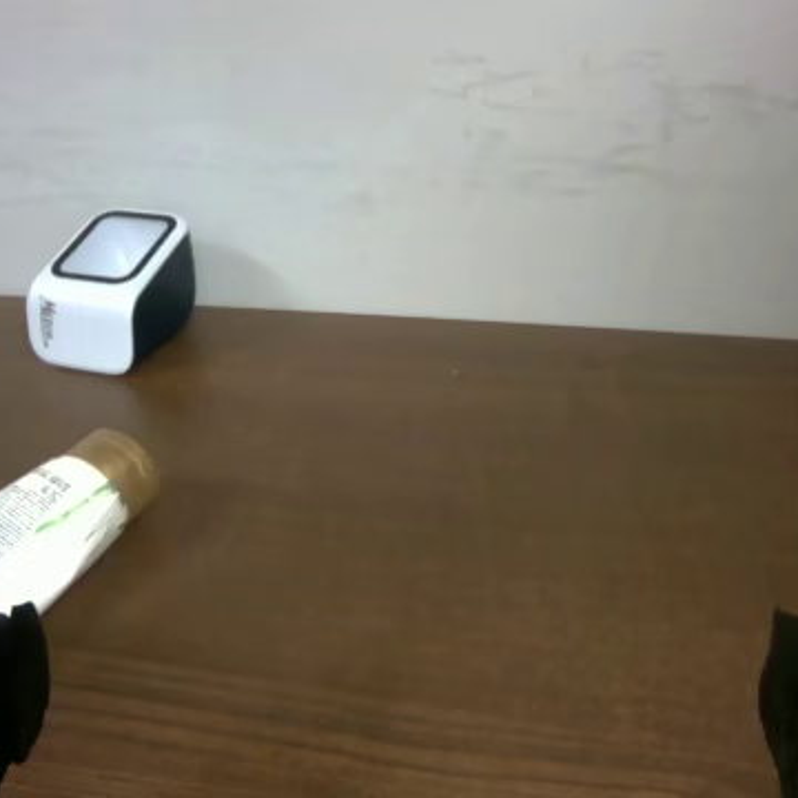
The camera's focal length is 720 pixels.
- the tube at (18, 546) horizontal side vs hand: Left.
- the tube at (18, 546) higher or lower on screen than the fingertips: Higher.
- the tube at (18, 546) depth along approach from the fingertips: 18.3 cm.
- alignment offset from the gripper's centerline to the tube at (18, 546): Left by 16.0 cm; down by 11.7 cm.
